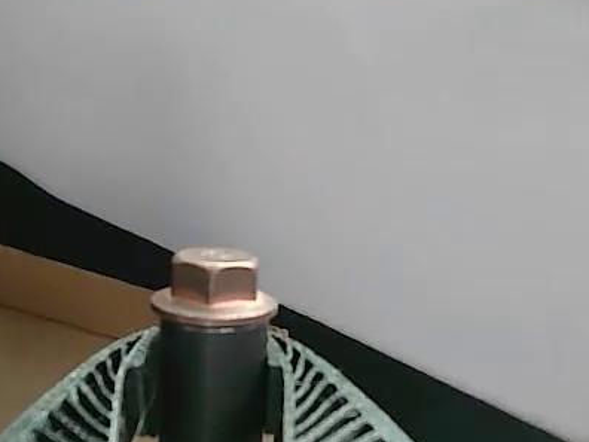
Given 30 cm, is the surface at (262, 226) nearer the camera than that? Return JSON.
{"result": false}
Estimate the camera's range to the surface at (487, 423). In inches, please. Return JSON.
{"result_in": 14.9}
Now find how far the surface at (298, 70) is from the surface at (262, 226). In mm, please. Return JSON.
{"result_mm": 93}
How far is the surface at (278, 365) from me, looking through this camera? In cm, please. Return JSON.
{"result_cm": 12.3}
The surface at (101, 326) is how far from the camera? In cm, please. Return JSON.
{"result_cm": 34.9}
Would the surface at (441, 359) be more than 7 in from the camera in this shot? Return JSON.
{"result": true}
